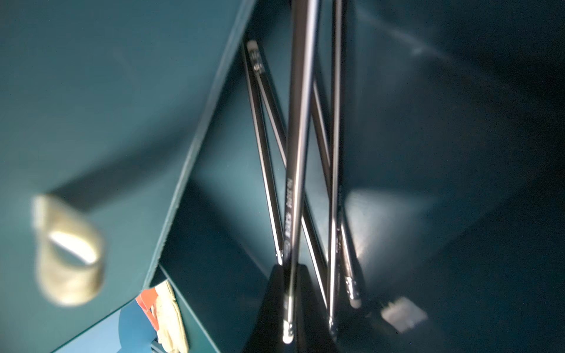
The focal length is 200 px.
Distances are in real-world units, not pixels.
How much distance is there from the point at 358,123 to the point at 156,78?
0.095m

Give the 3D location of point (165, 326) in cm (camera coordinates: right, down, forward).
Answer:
(-26.7, 33.6, 45.8)

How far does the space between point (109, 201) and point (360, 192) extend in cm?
11.8

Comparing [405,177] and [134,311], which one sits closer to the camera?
[405,177]

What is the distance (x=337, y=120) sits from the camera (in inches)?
4.38

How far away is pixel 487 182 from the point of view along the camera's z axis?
8.7 centimetres

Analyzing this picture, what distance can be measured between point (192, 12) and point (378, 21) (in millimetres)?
86

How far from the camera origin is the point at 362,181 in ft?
0.387

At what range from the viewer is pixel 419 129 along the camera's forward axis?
0.095 metres

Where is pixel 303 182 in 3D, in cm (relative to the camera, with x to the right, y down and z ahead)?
(0.9, 0.4, 8.0)

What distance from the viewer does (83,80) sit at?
0.039m

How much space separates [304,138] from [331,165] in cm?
5.2

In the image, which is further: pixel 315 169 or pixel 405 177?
pixel 315 169

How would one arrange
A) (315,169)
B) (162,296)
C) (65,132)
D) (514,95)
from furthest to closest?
1. (162,296)
2. (315,169)
3. (514,95)
4. (65,132)

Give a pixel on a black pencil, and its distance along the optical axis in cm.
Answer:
(301, 122), 7.2 cm

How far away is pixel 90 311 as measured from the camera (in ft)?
0.315

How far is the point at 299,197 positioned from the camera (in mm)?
81

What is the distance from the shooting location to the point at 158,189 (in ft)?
0.246
